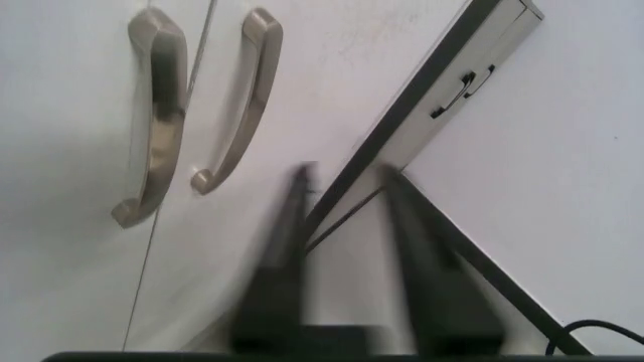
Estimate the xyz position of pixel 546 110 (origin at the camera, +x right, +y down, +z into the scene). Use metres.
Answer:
(0.519, -0.168, 0.739)

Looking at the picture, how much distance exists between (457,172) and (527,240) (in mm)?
255

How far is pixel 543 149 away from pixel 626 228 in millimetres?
252

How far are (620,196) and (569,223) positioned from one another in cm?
11.7

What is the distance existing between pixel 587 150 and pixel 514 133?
0.495ft

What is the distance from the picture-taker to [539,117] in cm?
75.2

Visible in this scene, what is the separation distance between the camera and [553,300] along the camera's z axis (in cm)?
86.3

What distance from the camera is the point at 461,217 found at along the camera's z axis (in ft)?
3.091

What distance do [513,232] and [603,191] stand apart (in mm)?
220

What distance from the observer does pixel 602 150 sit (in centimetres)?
70.9

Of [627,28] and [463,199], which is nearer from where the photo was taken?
[627,28]

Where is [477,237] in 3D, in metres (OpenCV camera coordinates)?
(0.451, 0.157, 0.934)

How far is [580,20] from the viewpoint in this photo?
0.653 metres

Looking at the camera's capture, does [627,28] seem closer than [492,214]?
Yes

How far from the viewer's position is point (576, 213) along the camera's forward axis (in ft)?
2.548

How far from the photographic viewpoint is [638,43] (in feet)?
2.040

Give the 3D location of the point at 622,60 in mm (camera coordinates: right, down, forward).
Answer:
(603, -244, 642)

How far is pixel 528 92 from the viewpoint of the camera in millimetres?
745

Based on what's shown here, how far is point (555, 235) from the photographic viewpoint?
2.679 feet

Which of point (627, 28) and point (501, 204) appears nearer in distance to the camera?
point (627, 28)

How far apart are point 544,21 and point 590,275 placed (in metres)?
0.617
